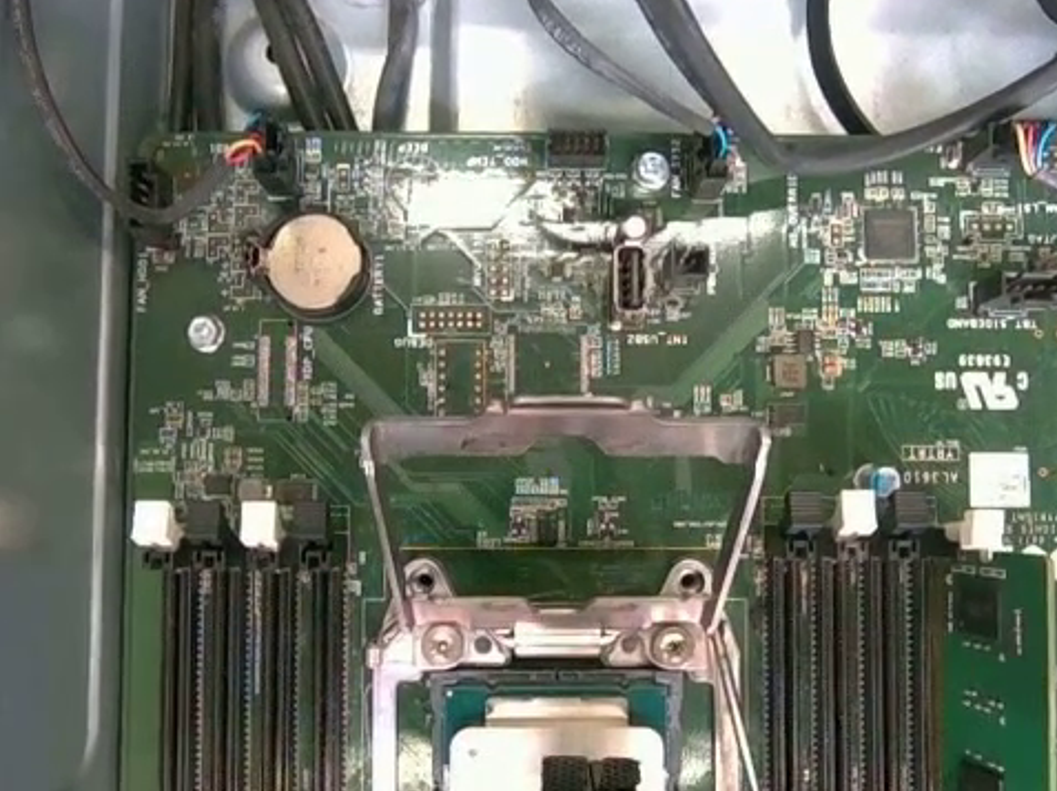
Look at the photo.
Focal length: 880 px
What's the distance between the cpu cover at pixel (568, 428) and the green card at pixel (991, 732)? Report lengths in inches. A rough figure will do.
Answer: It's about 4 inches.
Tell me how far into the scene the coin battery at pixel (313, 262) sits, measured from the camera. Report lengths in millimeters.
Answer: I'd say 181 millimeters.
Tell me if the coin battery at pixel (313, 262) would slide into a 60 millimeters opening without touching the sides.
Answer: yes
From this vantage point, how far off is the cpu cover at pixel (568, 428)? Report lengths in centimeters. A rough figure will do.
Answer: The cpu cover at pixel (568, 428) sits about 18 centimeters away.
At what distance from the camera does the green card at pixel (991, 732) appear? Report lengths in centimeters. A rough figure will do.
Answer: Roughly 16 centimeters from the viewpoint.
